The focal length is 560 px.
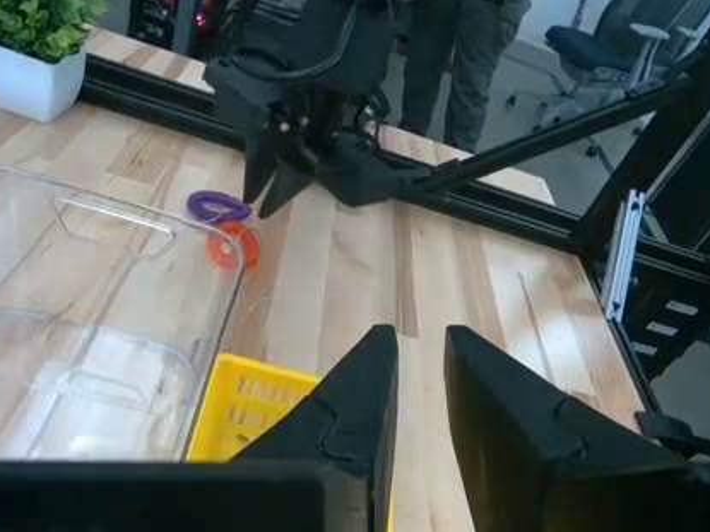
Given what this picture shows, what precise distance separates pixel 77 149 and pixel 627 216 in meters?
0.589

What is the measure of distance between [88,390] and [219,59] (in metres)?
0.238

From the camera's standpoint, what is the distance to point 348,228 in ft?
1.890

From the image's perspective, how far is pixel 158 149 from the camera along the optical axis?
0.571m

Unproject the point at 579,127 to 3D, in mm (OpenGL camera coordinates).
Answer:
(243, 150, -587)

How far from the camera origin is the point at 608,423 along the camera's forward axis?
0.066 metres

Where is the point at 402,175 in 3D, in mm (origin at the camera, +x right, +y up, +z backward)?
(56, 106, -642)

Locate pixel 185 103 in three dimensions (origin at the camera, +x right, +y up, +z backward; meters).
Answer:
(-0.192, 0.185, -0.631)

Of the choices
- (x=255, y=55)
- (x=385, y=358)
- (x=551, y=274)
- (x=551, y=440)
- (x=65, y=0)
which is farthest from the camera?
(x=551, y=274)

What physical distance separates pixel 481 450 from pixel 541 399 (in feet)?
0.048

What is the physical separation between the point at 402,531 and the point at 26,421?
0.236 meters

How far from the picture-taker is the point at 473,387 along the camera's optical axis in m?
0.084

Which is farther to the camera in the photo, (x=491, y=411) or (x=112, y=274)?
(x=112, y=274)

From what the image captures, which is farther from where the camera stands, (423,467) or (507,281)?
(507,281)

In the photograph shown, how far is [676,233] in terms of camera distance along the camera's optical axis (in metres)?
2.826

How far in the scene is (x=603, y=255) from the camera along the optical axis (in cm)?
67.5

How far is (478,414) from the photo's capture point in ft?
0.273

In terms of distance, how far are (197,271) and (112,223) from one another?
0.087 meters

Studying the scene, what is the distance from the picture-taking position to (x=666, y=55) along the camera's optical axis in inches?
124.31

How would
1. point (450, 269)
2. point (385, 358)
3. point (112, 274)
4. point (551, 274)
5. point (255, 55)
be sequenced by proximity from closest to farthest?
point (385, 358) < point (255, 55) < point (112, 274) < point (450, 269) < point (551, 274)

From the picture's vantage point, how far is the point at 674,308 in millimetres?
727

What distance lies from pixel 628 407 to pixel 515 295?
0.499ft

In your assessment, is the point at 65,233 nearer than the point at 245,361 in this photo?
No
